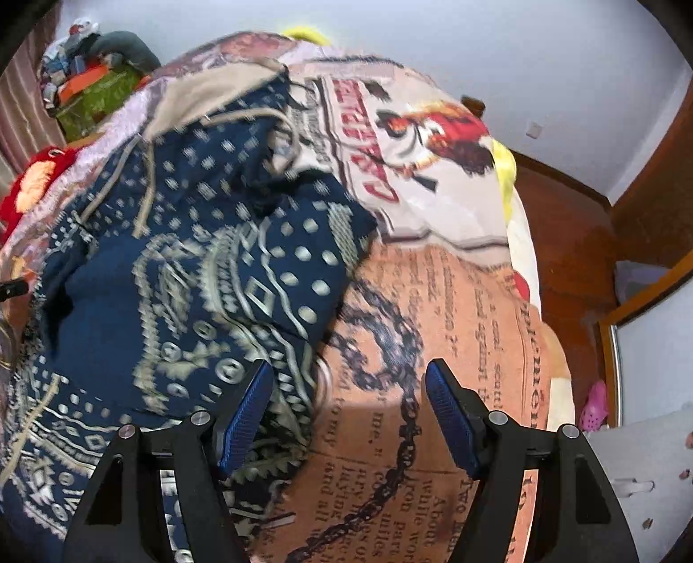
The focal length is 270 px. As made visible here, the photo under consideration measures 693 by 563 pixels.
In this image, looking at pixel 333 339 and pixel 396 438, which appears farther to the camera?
pixel 333 339

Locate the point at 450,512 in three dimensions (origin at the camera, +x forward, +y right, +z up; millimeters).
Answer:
(98, 55, -121)

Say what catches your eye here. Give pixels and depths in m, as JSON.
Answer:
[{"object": "bed", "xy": [457, 302], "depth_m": 0.161}]

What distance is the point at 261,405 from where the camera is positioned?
9.3 centimetres

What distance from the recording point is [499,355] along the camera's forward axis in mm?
145

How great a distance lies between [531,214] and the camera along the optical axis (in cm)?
112.2

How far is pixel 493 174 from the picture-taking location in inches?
10.99

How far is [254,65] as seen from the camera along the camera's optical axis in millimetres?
294

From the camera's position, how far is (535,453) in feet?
0.18

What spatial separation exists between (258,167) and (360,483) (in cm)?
22.3

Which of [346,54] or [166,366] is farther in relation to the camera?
[346,54]

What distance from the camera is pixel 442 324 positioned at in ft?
0.50

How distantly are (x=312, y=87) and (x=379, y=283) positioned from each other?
1.000 feet

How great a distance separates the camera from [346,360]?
0.15 meters

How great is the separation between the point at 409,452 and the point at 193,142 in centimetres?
31.1

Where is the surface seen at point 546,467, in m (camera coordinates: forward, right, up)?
(0.052, 0.062, -0.056)

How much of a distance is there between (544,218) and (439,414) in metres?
1.46

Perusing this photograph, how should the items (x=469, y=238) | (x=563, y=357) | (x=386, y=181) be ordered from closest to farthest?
(x=563, y=357), (x=469, y=238), (x=386, y=181)
